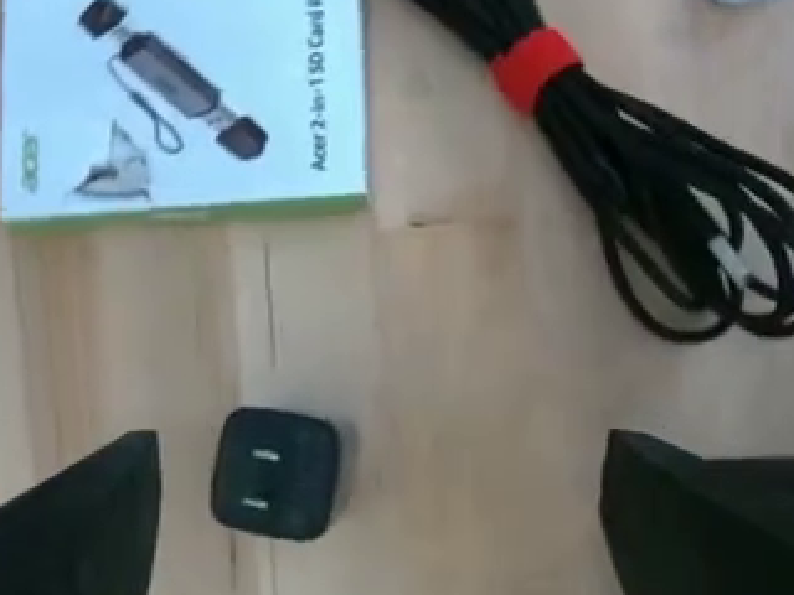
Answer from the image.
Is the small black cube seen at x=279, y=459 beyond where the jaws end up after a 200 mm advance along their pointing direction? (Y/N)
N.
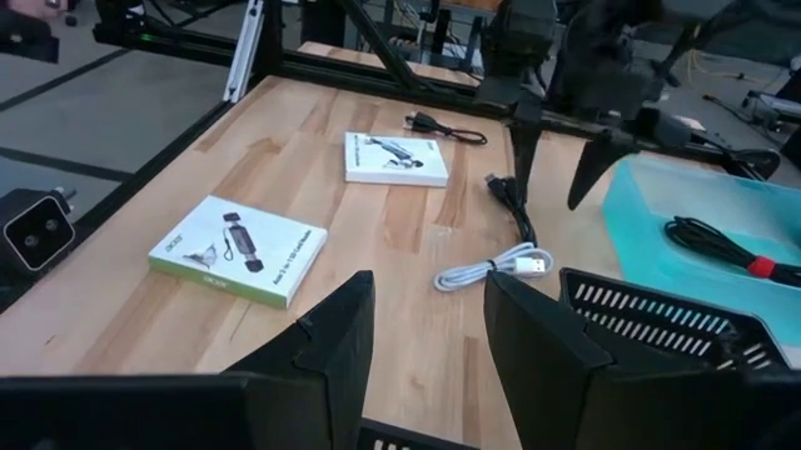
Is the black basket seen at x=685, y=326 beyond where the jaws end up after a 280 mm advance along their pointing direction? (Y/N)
N.
